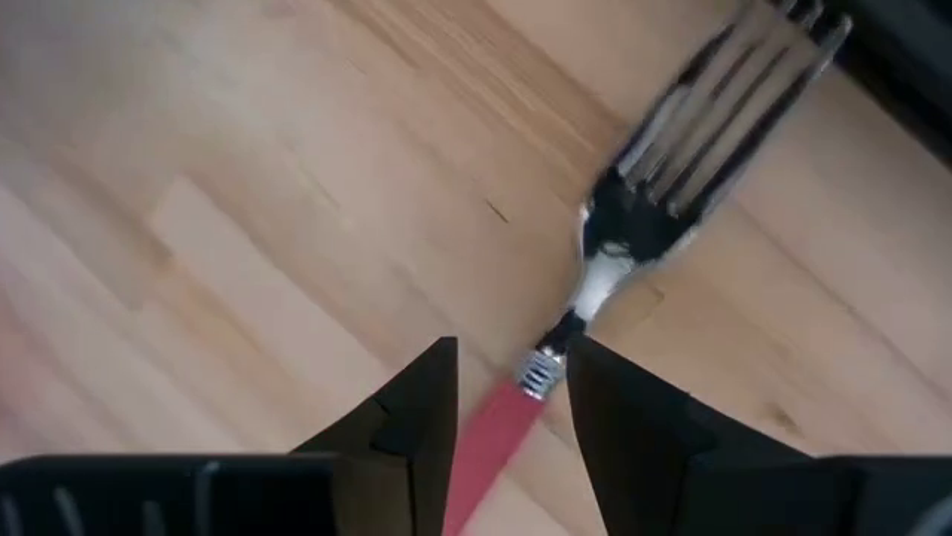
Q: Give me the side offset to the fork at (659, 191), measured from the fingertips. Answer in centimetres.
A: Right by 3.6 centimetres
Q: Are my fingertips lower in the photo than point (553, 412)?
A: Nope
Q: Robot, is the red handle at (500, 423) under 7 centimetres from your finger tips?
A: Yep
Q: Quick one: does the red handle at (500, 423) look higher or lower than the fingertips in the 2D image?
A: Lower
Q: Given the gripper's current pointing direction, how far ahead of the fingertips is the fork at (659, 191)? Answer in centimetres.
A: Approx. 2.3 centimetres
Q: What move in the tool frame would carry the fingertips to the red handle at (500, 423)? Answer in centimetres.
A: Left by 0.2 centimetres, down by 3.4 centimetres, forward by 1.9 centimetres
